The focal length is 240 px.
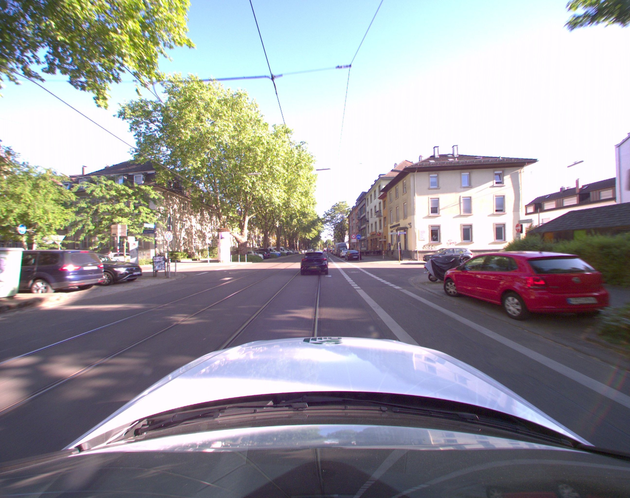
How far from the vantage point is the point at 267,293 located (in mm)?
8413

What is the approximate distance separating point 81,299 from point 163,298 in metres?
3.17

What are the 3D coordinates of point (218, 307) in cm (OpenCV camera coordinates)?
(-281, 164, 657)

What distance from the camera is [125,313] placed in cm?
623

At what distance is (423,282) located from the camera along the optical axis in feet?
34.7

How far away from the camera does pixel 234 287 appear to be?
33.1ft

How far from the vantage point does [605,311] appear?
4.13 m

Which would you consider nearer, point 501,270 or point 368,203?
point 501,270

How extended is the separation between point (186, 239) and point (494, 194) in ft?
142

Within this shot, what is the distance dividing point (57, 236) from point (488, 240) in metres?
39.0

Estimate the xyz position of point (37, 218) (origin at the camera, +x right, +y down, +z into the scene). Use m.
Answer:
(-17.60, -1.78, 14.72)

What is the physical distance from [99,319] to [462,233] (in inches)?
1125

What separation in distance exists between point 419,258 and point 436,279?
15.7m

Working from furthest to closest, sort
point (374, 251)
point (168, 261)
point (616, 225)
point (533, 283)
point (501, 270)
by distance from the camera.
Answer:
1. point (374, 251)
2. point (168, 261)
3. point (616, 225)
4. point (501, 270)
5. point (533, 283)

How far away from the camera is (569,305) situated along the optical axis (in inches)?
180

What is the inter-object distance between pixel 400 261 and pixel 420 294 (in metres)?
18.4

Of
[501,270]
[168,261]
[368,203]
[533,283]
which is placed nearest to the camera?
[533,283]

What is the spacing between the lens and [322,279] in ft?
39.4

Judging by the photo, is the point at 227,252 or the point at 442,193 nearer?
the point at 442,193

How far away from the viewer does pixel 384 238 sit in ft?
132

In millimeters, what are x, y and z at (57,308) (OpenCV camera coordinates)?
(-7877, 1816, 7088)

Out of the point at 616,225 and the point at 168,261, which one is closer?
the point at 616,225

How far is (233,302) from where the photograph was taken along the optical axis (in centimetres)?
708
